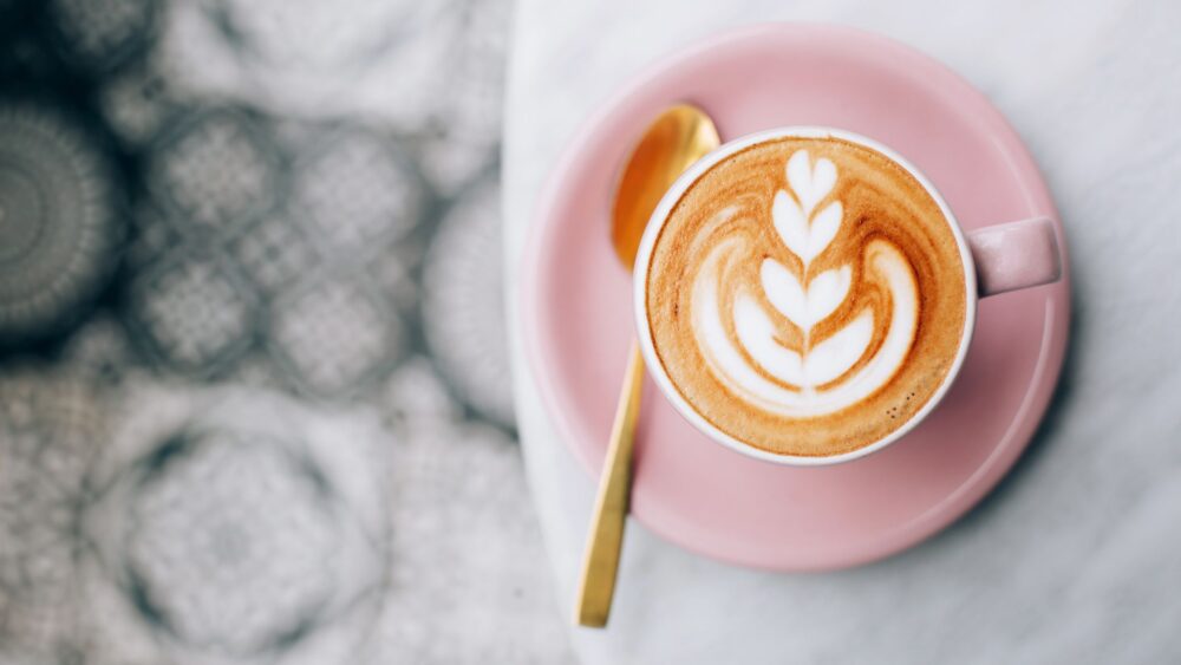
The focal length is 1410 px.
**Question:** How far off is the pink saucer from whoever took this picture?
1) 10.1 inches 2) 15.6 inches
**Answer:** 2

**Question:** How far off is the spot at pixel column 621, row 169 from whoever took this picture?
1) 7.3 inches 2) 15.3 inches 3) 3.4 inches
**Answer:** 2

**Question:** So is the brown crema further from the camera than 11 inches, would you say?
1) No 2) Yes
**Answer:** 2

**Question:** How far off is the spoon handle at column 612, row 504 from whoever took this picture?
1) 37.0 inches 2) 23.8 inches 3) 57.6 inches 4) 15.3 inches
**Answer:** 4

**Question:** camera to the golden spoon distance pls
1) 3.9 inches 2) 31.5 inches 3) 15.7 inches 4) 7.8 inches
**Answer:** 3

